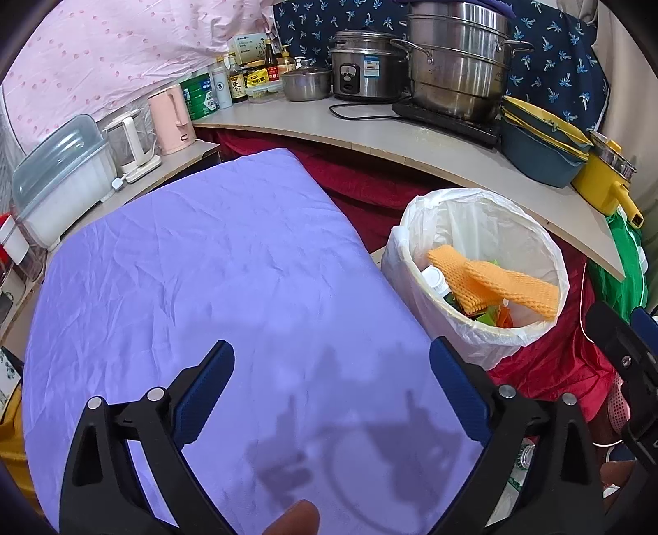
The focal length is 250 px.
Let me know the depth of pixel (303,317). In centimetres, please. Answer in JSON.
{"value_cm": 25.5}
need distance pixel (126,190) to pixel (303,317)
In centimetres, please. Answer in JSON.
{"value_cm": 73.1}
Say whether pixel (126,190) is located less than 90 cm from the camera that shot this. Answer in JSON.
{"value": true}
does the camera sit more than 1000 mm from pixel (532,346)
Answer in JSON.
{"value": false}
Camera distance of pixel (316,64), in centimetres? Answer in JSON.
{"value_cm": 95.6}
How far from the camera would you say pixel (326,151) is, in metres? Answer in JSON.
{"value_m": 0.619}
